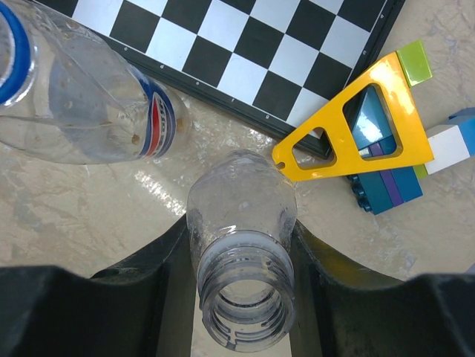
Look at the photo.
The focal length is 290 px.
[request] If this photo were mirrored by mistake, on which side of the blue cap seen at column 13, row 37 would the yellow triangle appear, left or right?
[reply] left
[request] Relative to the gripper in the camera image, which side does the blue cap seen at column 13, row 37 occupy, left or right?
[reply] left
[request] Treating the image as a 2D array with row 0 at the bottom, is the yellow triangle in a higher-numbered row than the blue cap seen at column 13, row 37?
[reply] no
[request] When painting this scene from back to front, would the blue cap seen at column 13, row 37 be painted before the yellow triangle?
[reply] no
